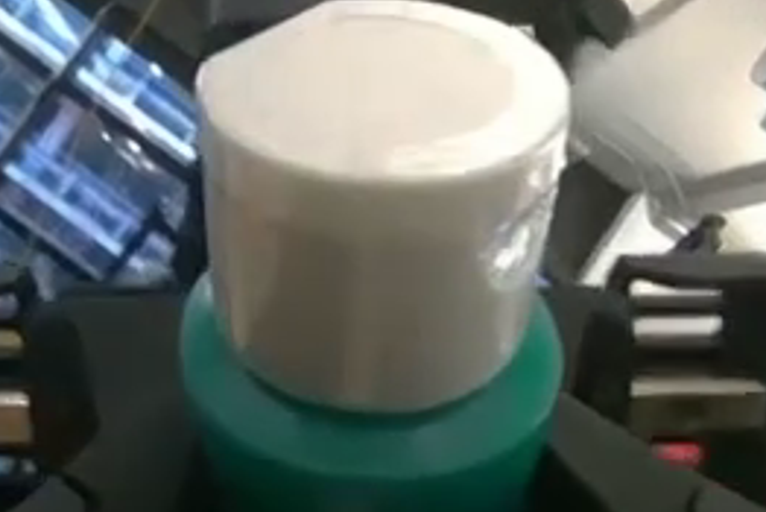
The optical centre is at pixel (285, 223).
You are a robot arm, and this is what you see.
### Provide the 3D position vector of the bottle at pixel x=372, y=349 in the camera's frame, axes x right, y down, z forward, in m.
(0.007, 0.010, 0.073)

